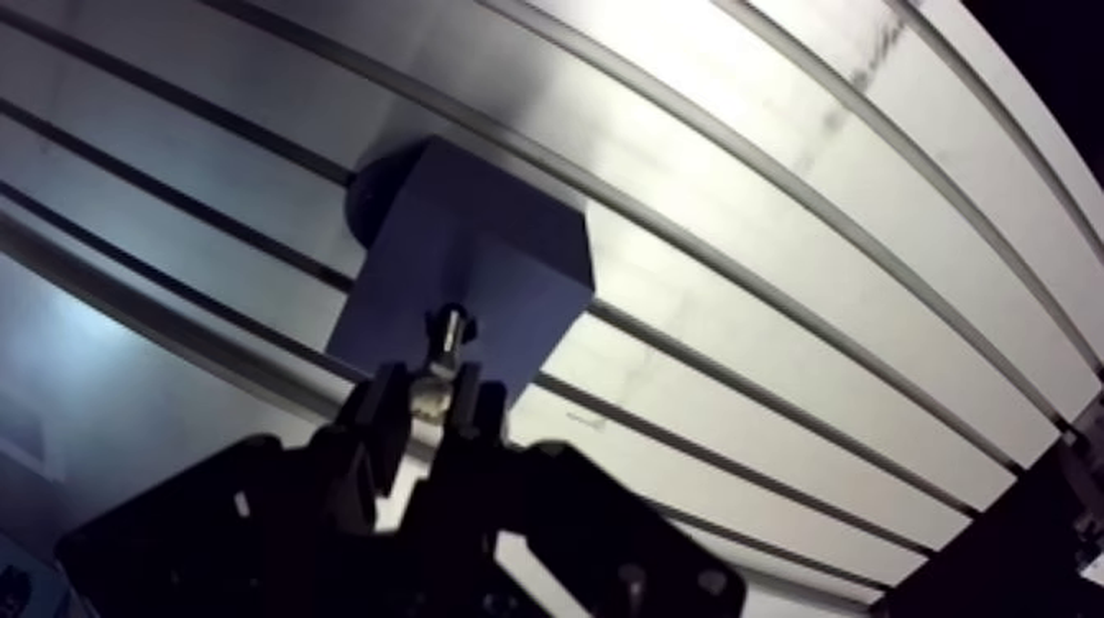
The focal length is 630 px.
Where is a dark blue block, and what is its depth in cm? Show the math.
Position in the image: (477, 244)
Endpoints: (366, 247), (592, 293)
Apparent size = sqrt((592 - 366)**2 + (293 - 247)**2) = 231 px
Physical size ~ 7.8 cm
Depth = focal length * physical size / apparent size = 630 * 7.8 / 231 = 21.3 cm
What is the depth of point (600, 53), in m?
0.24
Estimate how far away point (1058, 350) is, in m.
0.31
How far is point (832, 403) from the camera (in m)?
0.33
